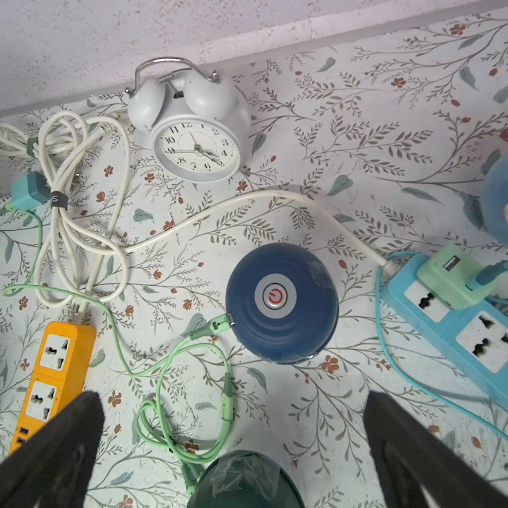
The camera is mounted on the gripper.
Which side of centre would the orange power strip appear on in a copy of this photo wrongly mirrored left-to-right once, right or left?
right

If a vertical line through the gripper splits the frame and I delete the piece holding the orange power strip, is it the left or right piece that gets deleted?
left

